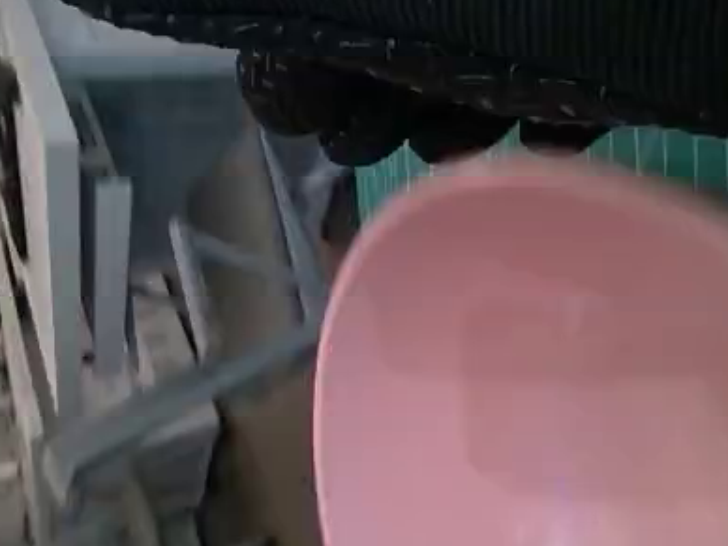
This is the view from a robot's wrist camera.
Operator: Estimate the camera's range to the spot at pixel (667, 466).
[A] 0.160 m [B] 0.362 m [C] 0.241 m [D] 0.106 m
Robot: A
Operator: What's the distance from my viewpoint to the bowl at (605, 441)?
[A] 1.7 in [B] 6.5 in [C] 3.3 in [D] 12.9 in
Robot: B
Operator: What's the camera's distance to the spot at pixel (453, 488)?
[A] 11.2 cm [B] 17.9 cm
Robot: B
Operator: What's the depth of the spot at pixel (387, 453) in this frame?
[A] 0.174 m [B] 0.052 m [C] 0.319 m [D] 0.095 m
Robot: A
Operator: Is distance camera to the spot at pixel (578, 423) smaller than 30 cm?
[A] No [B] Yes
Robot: B
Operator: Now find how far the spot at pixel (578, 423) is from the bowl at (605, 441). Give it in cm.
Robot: 0.7 cm
